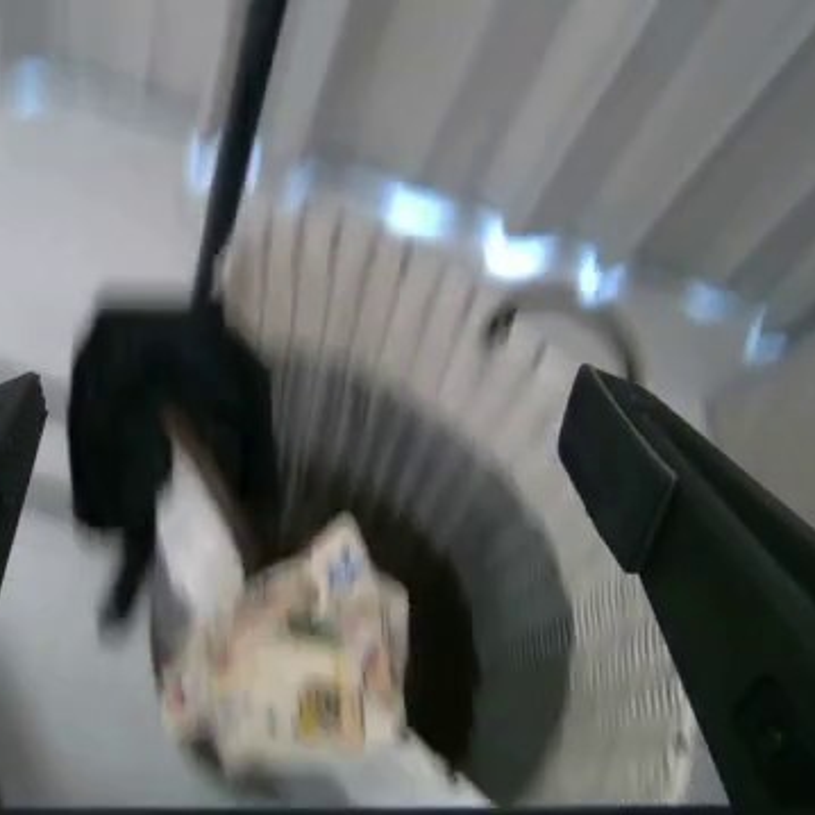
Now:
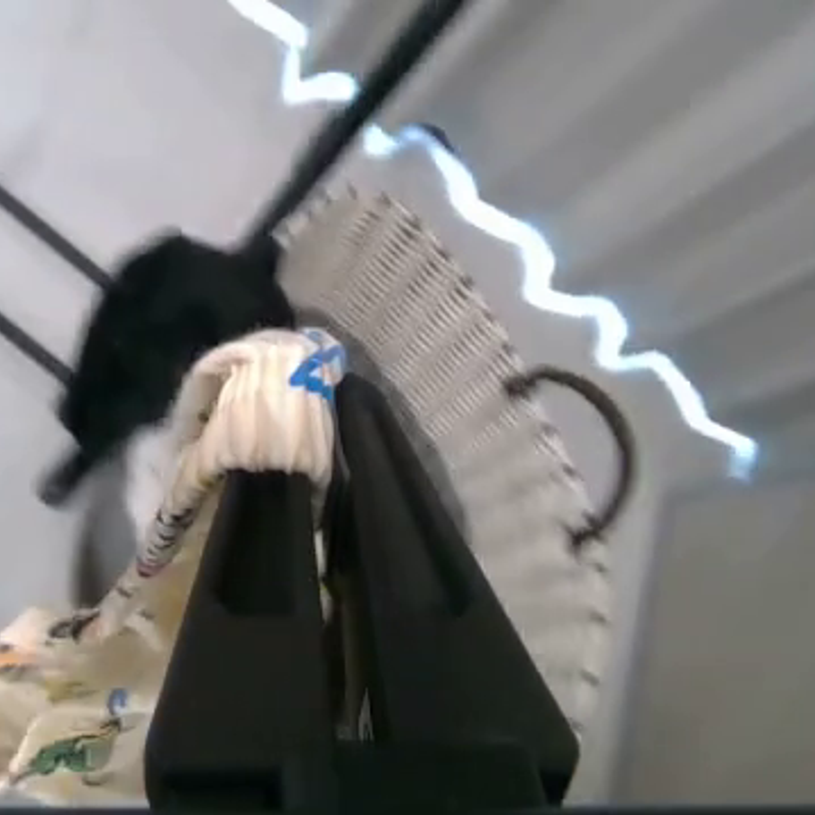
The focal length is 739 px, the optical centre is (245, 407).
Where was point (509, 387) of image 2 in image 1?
[490, 326]
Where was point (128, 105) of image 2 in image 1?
[58, 244]
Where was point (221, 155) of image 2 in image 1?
[157, 254]
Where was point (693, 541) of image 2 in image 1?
[757, 426]
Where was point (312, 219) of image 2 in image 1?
[237, 257]
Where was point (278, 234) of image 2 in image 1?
[214, 276]
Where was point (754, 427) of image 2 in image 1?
[759, 293]
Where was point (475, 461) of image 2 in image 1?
[491, 412]
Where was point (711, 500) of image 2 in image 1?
[755, 380]
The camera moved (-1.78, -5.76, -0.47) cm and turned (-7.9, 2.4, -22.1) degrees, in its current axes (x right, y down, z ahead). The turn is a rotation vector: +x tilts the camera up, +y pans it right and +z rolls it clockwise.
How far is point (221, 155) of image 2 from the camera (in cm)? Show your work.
Same point in image 1: (157, 254)
Lens distortion: small
With the camera's turn undone = (157, 254) rotated by (7.9, -2.4, 22.1) degrees = (209, 116)
Shift in y = 116 - 155 = -39 px
Pixels from centre = 116 - 407 = -291 px
Depth = (focal length * move down - pixels from centre * move ahead) / shift = (739 * (-5.76) - (-291) * (-0.47)) / (-39) = (-4256.64 - 136.77) / (-39) = -4393.41 / (-39) = 112.7 cm
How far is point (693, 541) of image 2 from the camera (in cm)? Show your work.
Same point in image 1: (757, 426)
Lens distortion: too large to triangulate
Depth ≈ 123.5 cm
